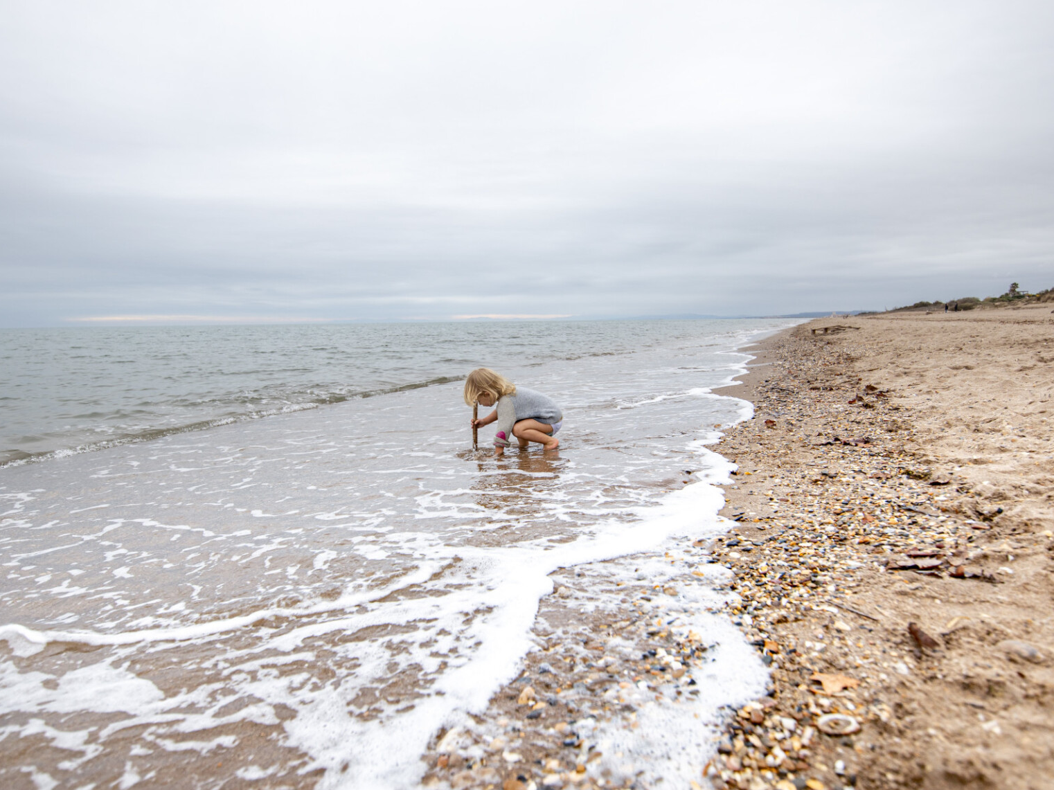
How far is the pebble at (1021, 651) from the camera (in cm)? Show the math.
Endpoints: (997, 644), (1044, 659)
Physical size ≈ 21.3 cm
Size in the image = sqrt((1044 - 997)^2 + (659 - 644)^2) = 49 px
Focal length ≈ 560 px
Depth = focal length * physical size / size in the image = 560 * 21.3 / 49 = 243.4 cm
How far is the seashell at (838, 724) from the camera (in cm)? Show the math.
Endpoints: (816, 724), (860, 724)
Physical size ≈ 17.4 cm
Size in the image = 860 - 816 = 44 px
Depth = focal length * physical size / size in the image = 560 * 17.4 / 44 = 221.5 cm
